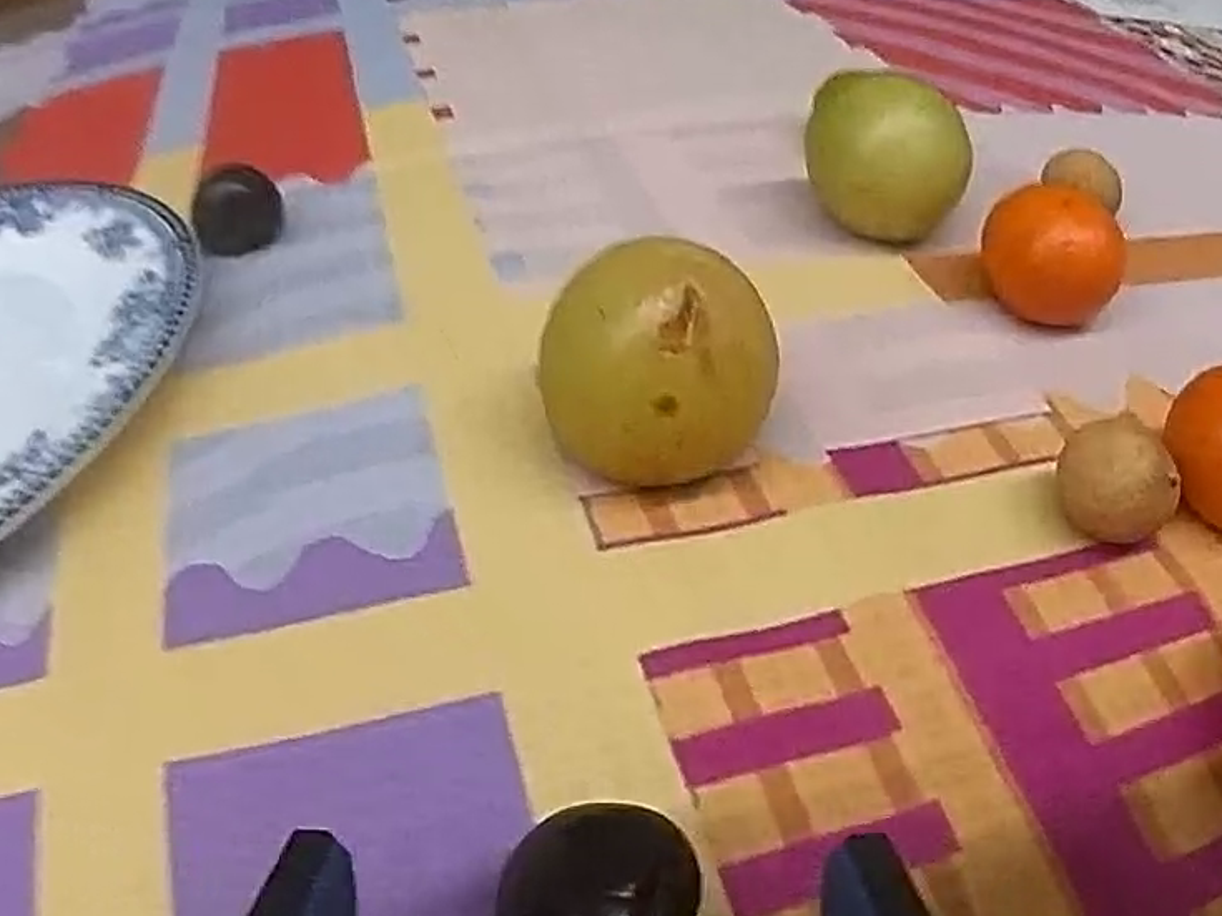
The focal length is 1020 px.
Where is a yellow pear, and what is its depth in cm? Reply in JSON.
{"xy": [660, 363], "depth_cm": 17.8}
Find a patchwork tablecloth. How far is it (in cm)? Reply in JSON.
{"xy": [333, 795], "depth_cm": 16.3}
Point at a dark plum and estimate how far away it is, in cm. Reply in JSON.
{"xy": [594, 915], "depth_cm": 12.6}
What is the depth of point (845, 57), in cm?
38.4
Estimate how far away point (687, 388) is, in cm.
18.0
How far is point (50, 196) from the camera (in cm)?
29.1
